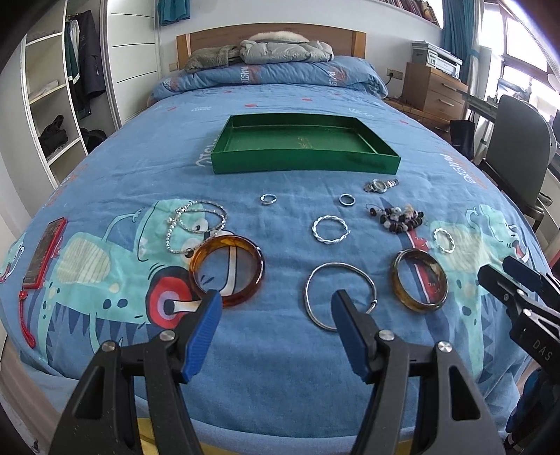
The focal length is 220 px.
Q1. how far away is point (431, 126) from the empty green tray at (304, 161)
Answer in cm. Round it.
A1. About 182 cm.

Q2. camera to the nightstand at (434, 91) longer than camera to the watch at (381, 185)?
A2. yes

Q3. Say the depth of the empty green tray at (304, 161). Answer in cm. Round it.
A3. The camera is 30 cm from the empty green tray at (304, 161).

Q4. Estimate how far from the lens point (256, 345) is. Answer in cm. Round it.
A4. About 16 cm from the camera.

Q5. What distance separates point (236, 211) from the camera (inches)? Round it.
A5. I'd estimate 10 in.

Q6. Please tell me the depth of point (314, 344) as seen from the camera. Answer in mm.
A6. Roughly 156 mm.

